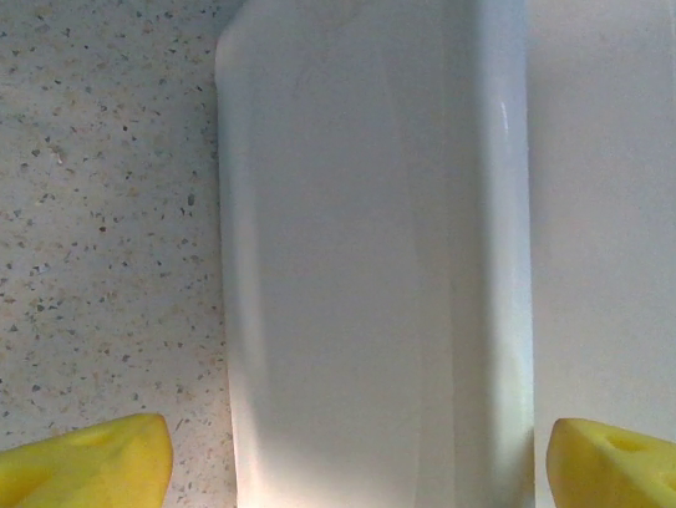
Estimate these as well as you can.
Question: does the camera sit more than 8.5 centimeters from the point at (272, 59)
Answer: Yep

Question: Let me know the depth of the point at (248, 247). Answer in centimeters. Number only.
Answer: 21

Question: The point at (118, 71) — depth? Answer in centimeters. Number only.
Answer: 21

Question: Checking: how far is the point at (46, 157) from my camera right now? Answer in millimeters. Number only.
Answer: 199

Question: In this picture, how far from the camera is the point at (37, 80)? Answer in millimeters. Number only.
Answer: 197

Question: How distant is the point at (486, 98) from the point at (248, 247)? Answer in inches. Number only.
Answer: 6

